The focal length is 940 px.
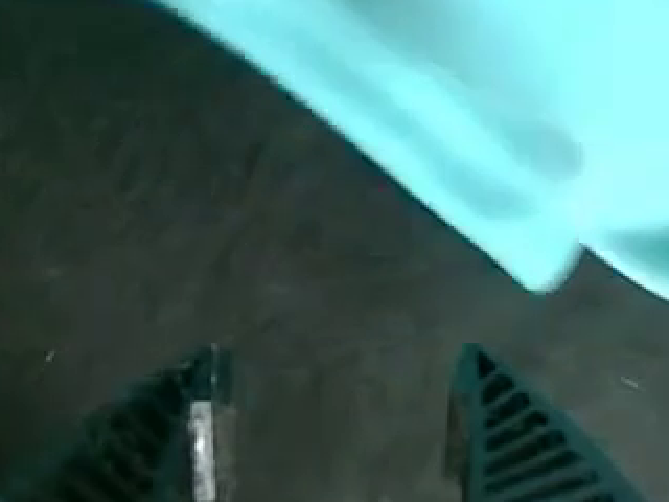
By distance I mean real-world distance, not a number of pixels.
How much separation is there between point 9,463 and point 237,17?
11.2 cm

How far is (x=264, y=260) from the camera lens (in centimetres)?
19.0

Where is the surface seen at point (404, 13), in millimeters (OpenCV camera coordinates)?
(12, -42, 168)

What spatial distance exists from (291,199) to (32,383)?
0.070m

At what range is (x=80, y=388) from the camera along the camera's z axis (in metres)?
0.201

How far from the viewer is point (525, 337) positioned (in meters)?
0.198

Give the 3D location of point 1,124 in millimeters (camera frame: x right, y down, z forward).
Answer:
(-64, -24, 177)

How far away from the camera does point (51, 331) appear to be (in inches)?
7.69

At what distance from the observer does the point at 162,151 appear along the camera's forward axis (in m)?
0.180

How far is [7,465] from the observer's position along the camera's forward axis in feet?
0.685

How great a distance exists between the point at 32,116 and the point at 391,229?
0.239ft

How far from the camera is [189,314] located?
7.65 inches

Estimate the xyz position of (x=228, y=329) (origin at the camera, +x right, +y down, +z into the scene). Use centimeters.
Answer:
(-2.2, 1.6, 19.6)

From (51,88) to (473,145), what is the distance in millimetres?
80

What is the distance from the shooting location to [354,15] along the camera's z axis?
169 millimetres

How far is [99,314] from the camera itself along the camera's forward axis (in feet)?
0.636

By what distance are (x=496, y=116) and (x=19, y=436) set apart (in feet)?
0.402

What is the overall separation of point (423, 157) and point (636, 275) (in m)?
0.049
